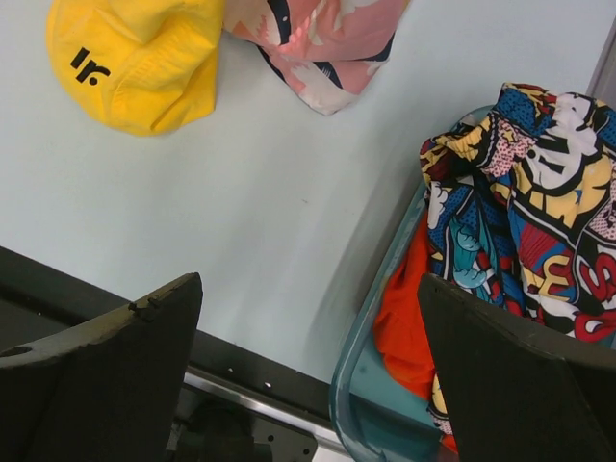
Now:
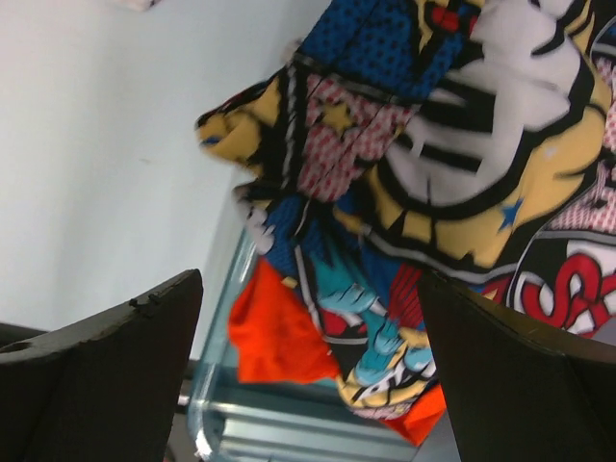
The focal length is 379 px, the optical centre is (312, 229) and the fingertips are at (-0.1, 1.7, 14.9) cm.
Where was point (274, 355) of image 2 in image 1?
[412, 324]
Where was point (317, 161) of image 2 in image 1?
[500, 152]
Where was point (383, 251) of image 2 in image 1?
[520, 210]
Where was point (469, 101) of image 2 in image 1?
[556, 140]
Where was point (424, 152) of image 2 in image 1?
[540, 159]
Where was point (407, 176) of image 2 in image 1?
[533, 169]
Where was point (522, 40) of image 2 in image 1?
[571, 123]
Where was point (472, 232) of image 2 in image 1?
[562, 204]
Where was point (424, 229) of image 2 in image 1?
[540, 200]
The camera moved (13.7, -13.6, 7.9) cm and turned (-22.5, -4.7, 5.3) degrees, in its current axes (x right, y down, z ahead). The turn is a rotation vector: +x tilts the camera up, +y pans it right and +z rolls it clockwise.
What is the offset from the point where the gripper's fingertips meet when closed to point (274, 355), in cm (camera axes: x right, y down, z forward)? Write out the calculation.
Match in image 1: (412, 324)
Lens distortion: small
Corrected for the turn = (412, 324) rotated by (22.5, 4.7, -5.3) degrees = (446, 162)
Disparity in y = 162 − 355 = -193 px
Pixels from centre = 162 − 229 = -67 px
Depth = (focal length × move down − pixels from centre × move ahead) ÷ disparity = (379 × (-13.6) − (-67) × 7.9) ÷ (-193) = (-5154.4 − (-529.3)) ÷ (-193) = -4625.1 ÷ (-193) = 24.0 cm
Right of the camera = (x − centre x) × depth ÷ focal length = (274 − 312) × 24.0 ÷ 379 = -2.4 cm
Down from the camera = (y − centre y) × depth ÷ focal length = (355 − 229) × 24.0 ÷ 379 = 8.0 cm
Offset = (right, down, depth) − fingertips = (-2.4, 8.0, 24.0) − (-0.1, 1.7, 14.9) = (-2.3, 6.3, 9.1) cm
Between the fingers? no
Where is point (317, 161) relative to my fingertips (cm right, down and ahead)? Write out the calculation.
Match in image 1: (500, 152)
Lens distortion: small
Corrected for the turn = (500, 152) rotated by (22.5, 4.7, -5.3) degrees = (566, -61)
Disparity in x = 566 − 317 = 249 px
Pixels from centre = 566 − 312 = 254 px
Depth = (focal length × move right − pixels from centre × move ahead) ÷ disparity = (379 × 13.7 − 254 × 7.9) ÷ 249 = (5192.3 − 2006.6) ÷ 249 = 3185.7 ÷ 249 = 12.8 cm
Right of the camera = (x − centre x) × depth ÷ focal length = (317 − 312) × 12.8 ÷ 379 = 0.2 cm
Down from the camera = (y − centre y) × depth ÷ focal length = (161 − 229) × 12.8 ÷ 379 = -2.3 cm
Offset = (right, down, depth) − fingertips = (0.2, -2.3, 12.8) − (-0.1, 1.7, 14.9) = (0.3, -4.0, -2.1) cm
Between the fingers? no
